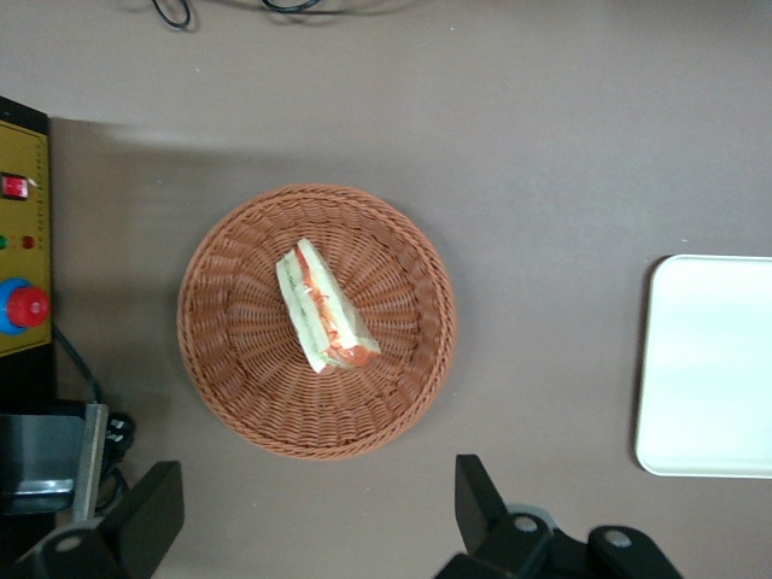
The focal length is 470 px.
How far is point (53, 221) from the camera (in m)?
0.53
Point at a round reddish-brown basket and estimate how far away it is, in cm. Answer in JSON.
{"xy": [250, 370], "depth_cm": 53.9}
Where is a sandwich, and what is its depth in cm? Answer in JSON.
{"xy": [333, 334], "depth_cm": 42.2}
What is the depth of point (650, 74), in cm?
51.8
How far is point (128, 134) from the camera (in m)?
0.52
